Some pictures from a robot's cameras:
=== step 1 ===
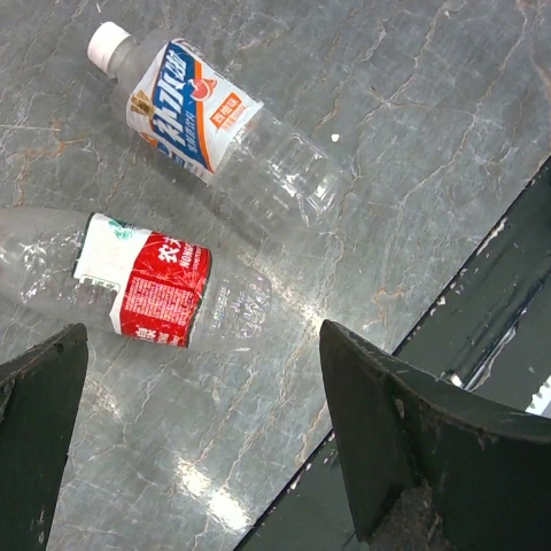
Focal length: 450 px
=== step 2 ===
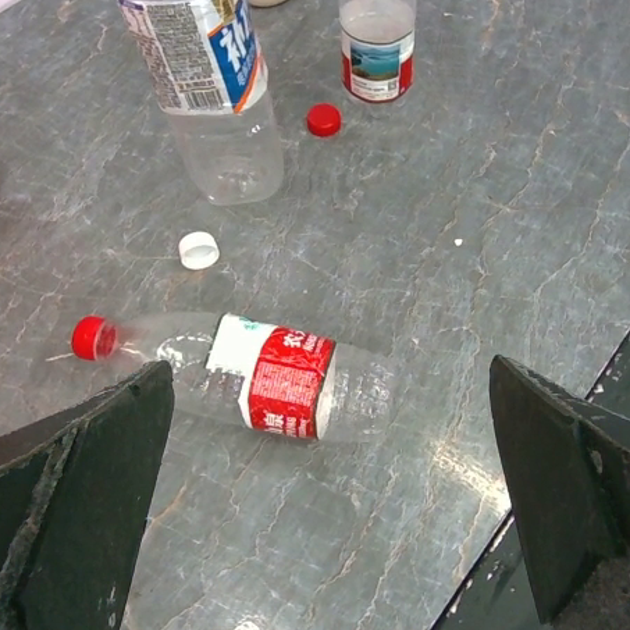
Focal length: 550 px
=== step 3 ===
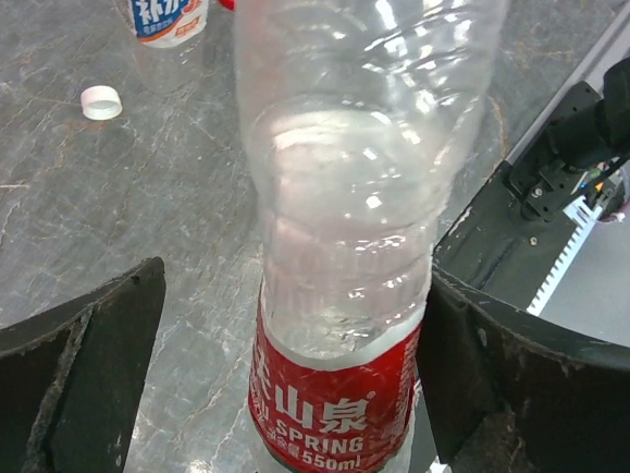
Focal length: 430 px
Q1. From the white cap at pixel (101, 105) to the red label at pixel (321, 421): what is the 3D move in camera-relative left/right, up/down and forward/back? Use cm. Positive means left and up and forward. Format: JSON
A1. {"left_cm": -16.0, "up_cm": -13.4, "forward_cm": -25.4}

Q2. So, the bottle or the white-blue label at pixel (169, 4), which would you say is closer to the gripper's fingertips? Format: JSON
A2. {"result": "bottle"}

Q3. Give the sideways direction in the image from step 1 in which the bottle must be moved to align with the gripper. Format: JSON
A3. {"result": "right"}

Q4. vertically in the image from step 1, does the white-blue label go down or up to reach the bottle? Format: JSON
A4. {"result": "down"}

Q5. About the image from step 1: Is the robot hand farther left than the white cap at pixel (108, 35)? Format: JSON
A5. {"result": false}

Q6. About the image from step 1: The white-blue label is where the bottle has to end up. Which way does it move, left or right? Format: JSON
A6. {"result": "right"}

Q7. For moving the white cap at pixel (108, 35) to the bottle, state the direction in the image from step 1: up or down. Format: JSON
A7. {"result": "down"}

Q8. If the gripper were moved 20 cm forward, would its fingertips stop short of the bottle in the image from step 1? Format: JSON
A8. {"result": false}

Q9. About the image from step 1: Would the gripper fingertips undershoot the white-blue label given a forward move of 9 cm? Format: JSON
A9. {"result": true}

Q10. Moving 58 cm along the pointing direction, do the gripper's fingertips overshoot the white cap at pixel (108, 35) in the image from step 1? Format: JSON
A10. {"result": true}

